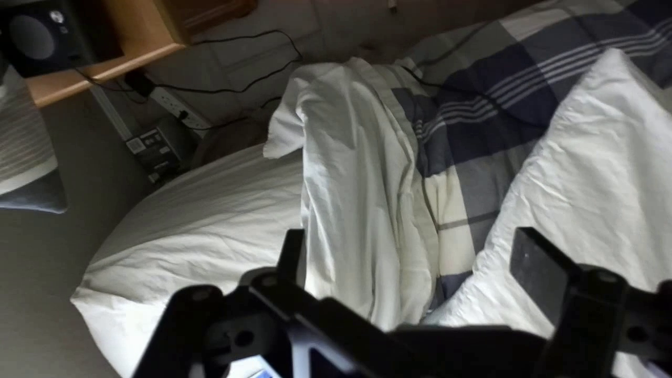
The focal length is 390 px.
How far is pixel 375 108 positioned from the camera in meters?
0.507

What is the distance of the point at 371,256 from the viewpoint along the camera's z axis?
480 millimetres

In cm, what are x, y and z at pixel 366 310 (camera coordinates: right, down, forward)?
(3.5, 15.0, 48.7)

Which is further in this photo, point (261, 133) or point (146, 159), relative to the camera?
point (146, 159)

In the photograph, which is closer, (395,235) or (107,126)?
(395,235)

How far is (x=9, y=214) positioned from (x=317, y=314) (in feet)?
2.753

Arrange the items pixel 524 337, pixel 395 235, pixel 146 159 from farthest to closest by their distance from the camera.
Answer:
pixel 146 159
pixel 395 235
pixel 524 337

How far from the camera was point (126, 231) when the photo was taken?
692 millimetres

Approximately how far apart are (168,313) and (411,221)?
0.417m

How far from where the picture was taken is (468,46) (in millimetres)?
603

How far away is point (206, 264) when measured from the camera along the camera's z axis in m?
0.592

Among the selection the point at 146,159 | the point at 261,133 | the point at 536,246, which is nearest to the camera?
the point at 536,246

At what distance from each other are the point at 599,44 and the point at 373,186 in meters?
0.356

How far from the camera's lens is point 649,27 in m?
0.514

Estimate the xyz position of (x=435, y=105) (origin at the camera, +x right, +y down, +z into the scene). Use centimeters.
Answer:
(13.7, -12.3, 54.7)

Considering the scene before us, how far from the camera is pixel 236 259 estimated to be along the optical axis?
58.9 cm

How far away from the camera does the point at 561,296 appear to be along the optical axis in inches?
5.00

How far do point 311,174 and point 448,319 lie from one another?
26.3 centimetres

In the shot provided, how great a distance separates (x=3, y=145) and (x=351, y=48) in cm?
82.2

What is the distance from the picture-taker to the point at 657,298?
0.367 ft

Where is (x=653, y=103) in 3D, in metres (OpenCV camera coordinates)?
(0.311, -0.088, 0.381)

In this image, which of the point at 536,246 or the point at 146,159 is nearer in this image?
the point at 536,246

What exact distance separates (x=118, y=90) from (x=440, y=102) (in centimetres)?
87.0
